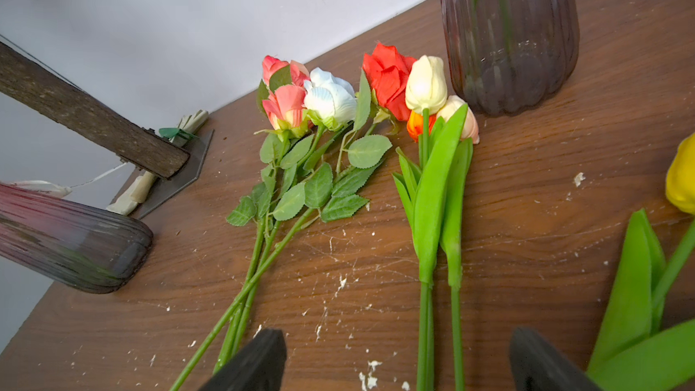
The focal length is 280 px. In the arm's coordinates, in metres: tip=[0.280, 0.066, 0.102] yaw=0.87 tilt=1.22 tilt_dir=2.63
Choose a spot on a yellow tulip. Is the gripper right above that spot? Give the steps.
Yellow tulip: at (693, 182)
Going straight down, the gripper lands at: (463, 382)
Error right in the image ~ 0.132 m
Error up in the image ~ 0.068 m
Image right, in the arm's axes = (cos(yaw), sin(yaw)) = (cos(0.87), sin(0.87)) = (0.645, 0.764)
Image up, in the arm's axes = (-sin(yaw), cos(yaw)) = (-0.764, 0.645)
Move = error right * image right + error up * image up = 0.132 * (0.645, 0.764) + 0.068 * (-0.764, 0.645) = (0.033, 0.145) m
Goal = tip + move = (0.280, 0.066) + (0.033, 0.145) = (0.313, 0.211) m
Length of the move = sqrt(0.033**2 + 0.145**2) = 0.149 m
Lined up (within 0.02 m)? 0.149 >= 0.02, so no
